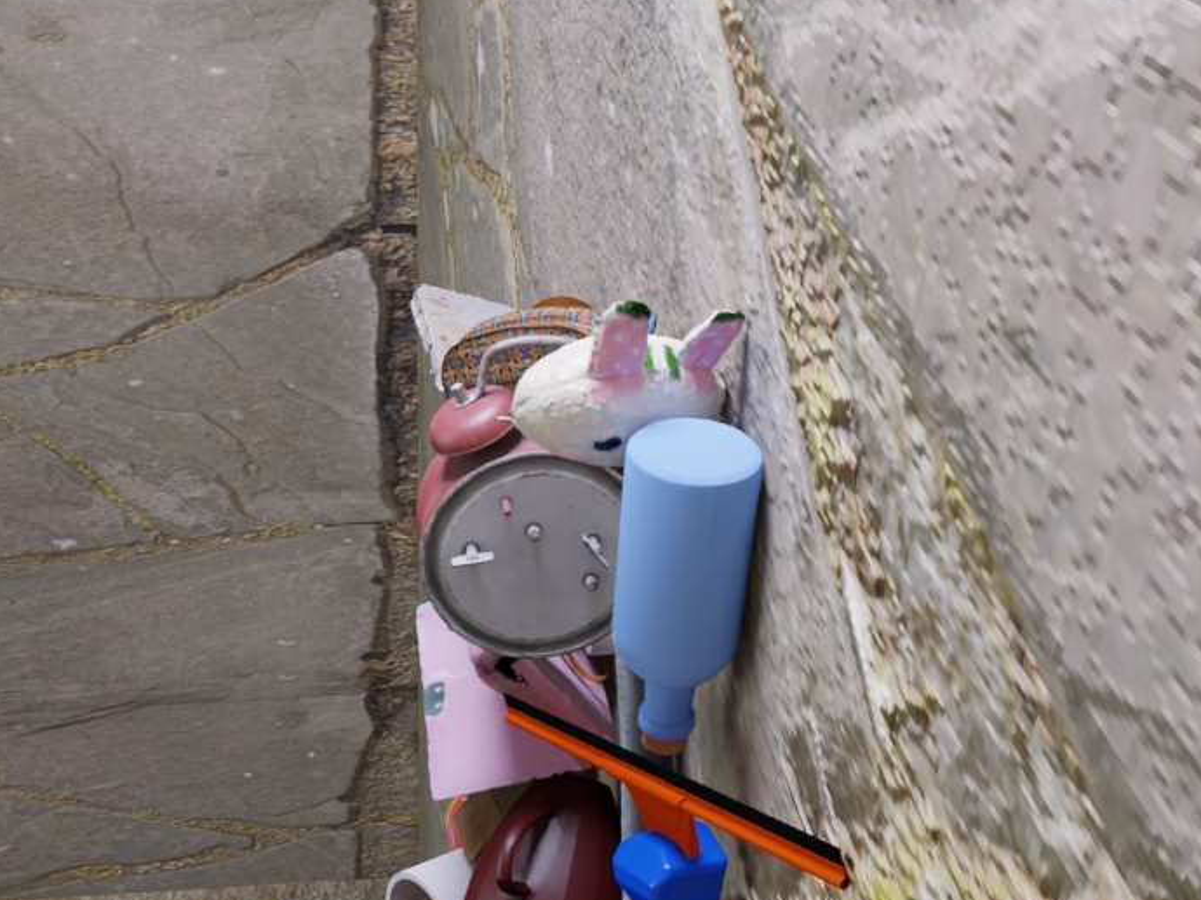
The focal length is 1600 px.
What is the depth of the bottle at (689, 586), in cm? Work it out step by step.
Edge pixels: (697, 419), (670, 751)
Real size: about 12.2 cm
Size in pixels = sqrt((697 - 670)^2 + (751 - 419)^2) = 333 px
Depth = focal length * real size / size in pixels = 1600 * 12.2 / 333 = 58.6 cm
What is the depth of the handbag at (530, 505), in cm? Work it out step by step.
Edge pixels: (549, 301), (525, 659)
Real size: about 18.2 cm
Size in pixels = sqrt((549 - 525)^2 + (659 - 301)^2) = 359 px
Depth = focal length * real size / size in pixels = 1600 * 18.2 / 359 = 81.1 cm
